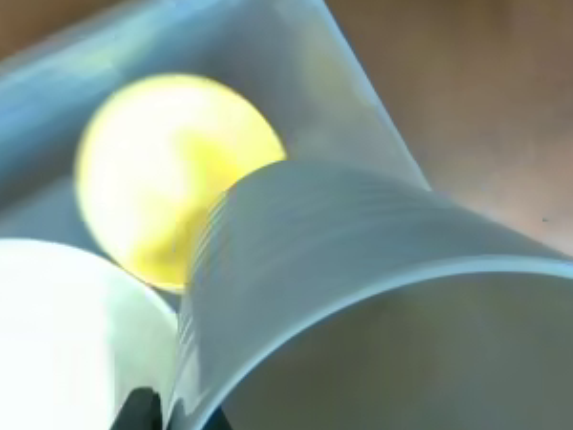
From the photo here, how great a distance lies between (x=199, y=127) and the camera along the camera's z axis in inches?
14.74

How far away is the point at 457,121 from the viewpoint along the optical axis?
511 mm

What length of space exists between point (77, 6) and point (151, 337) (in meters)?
0.228

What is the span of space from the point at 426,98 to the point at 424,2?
0.079 meters

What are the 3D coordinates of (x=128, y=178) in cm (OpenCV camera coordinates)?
(-9.5, -2.2, 36.4)

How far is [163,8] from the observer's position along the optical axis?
285 millimetres

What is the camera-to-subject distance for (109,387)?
1.174 ft

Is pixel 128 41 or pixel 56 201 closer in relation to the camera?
pixel 128 41

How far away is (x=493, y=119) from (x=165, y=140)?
0.923 ft

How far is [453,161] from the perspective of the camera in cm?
50.5

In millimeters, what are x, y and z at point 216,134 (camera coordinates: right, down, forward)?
(-44, -49, 377)

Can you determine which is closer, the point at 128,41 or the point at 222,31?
the point at 128,41

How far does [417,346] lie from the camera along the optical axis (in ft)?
0.552

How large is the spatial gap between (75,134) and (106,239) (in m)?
0.089

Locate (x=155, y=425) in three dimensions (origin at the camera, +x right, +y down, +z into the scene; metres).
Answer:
(-0.017, 0.027, 0.079)

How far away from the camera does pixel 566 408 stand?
0.138 metres

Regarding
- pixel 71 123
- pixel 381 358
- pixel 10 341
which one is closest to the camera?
pixel 381 358

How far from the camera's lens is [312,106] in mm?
350

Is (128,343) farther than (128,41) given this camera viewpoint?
Yes

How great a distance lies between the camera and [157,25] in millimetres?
300

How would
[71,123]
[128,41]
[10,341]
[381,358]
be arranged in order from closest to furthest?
[381,358]
[128,41]
[10,341]
[71,123]

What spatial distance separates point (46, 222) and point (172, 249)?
3.27 inches
